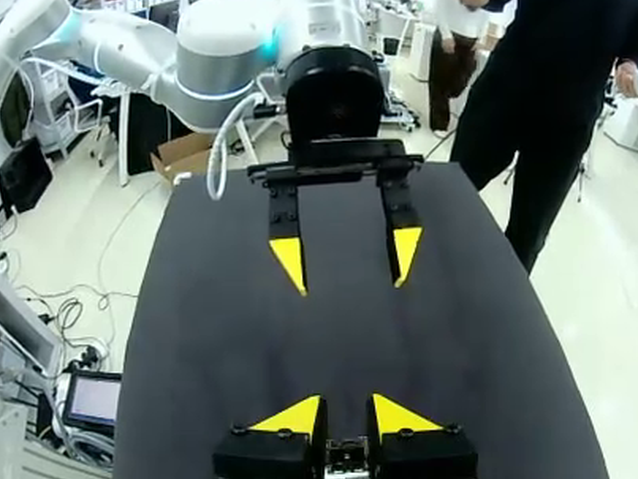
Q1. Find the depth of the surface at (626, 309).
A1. approximately 126.1 cm

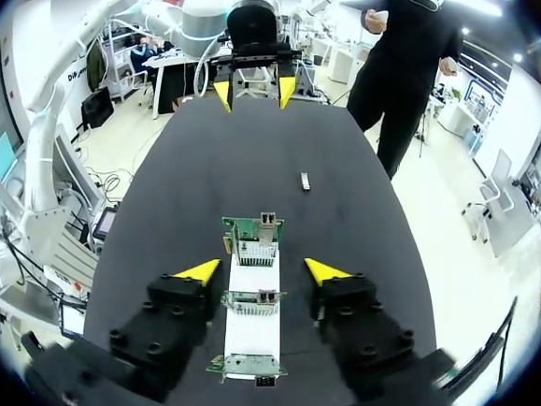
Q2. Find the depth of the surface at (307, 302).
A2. approximately 28.3 cm

